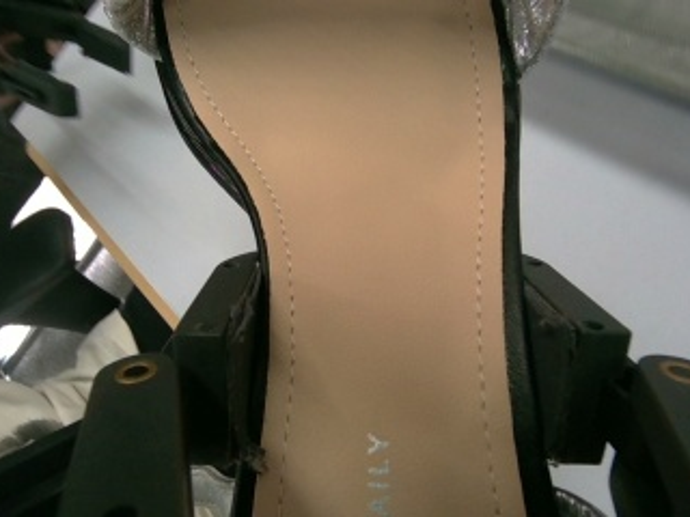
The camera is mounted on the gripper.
Give me the depth of the tan insole at pixel column 382, row 268. Answer in inches. Just the number.
3.2

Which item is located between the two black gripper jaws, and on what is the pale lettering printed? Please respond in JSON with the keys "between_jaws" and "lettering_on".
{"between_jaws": "shoe", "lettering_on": "insole"}

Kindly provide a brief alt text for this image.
Tan shoe insole between black gripper jaws

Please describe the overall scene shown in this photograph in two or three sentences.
A close-up view shows a shoe with a tan, stitched insole and dark edges, positioned between the black jaws of a gripper. Pale lettering is printed on the insole, and shiny silver material is visible near the top of the image. A light grey surface lies behind the shoe, with dark and cream-coloured objects at the left side.

